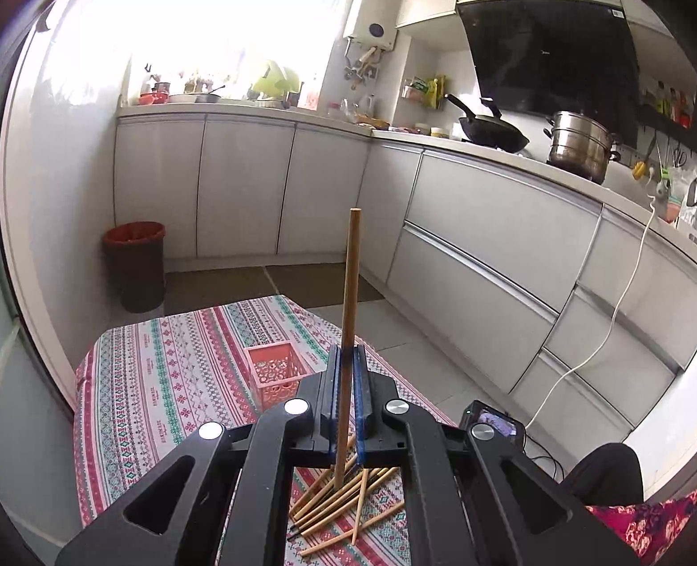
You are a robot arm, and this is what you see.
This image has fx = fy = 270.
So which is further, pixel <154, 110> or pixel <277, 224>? pixel <277, 224>
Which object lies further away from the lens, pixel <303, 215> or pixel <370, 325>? pixel <303, 215>
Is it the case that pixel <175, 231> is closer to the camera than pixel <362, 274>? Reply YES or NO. YES.
